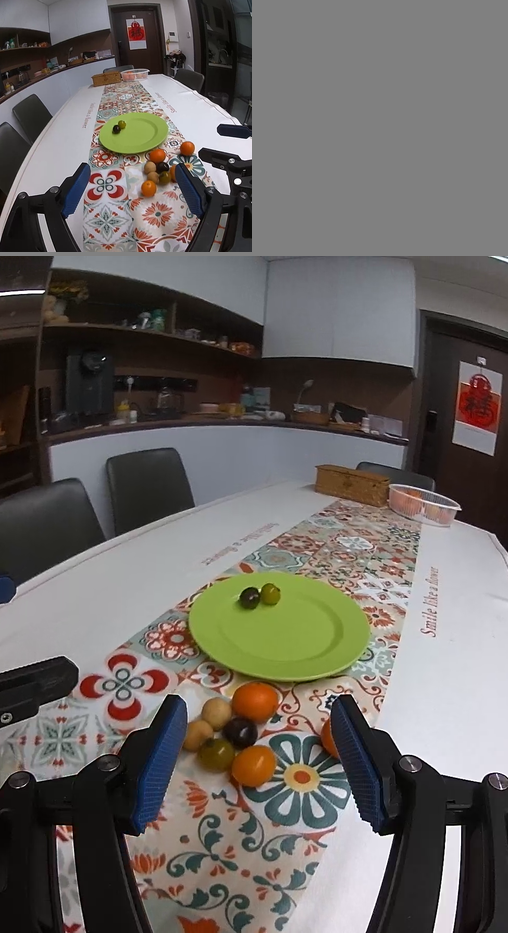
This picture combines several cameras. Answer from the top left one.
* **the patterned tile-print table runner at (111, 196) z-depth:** 23.9 centimetres.
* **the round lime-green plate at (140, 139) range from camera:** 38.0 centimetres.
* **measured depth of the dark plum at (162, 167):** 25.9 centimetres.
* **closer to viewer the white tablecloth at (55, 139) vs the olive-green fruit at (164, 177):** The olive-green fruit.
